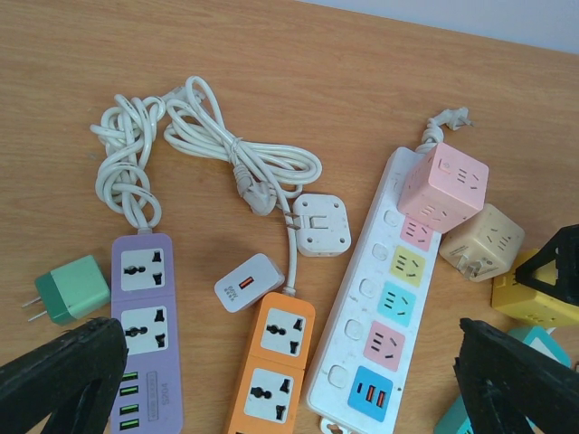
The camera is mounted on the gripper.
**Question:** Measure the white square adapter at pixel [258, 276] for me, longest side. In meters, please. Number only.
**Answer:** 0.052

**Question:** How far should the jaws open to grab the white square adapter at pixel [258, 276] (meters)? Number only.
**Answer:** 0.030

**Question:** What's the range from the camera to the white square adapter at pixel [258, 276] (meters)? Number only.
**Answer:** 0.285

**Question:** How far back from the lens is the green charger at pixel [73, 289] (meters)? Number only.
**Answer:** 0.277

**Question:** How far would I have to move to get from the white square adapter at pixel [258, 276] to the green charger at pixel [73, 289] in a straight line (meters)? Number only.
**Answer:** 0.146

